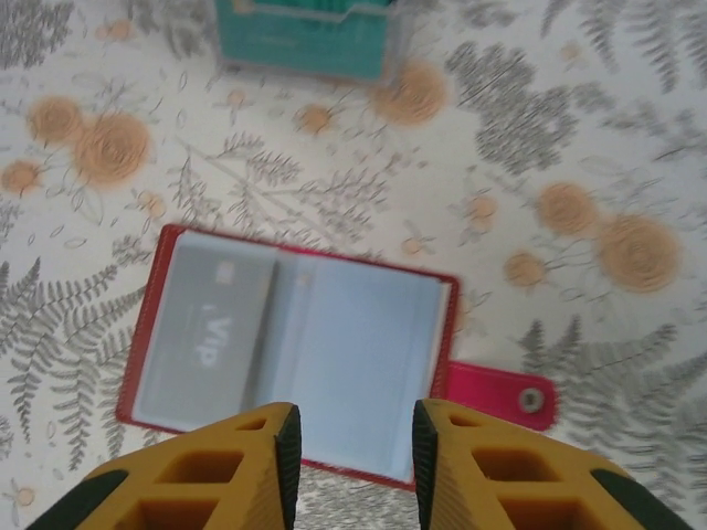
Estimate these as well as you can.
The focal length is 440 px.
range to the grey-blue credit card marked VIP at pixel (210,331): 9 inches
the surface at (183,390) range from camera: 8 inches
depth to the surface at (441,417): 3 inches
